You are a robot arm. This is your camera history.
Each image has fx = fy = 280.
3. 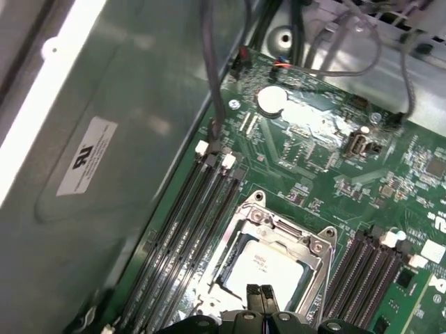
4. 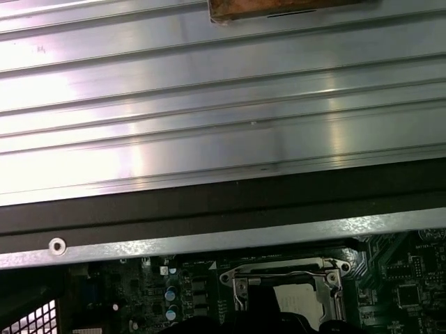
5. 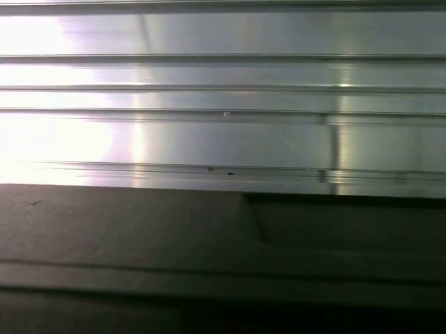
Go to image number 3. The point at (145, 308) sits 200 millimetres from the camera.
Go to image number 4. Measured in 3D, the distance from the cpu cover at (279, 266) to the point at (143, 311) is 115 millimetres.
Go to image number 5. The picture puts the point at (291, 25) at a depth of 191 millimetres.
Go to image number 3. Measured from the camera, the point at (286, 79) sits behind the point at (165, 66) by 81 millimetres.
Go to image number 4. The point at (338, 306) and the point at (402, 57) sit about 222 millimetres from each other.
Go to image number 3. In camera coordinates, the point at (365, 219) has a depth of 192 millimetres.
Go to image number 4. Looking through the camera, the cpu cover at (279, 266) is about 217 millimetres away.
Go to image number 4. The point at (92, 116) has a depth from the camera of 266 millimetres.
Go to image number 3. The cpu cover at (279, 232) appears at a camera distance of 191 millimetres.
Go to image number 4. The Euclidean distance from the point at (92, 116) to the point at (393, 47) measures 288 millimetres.
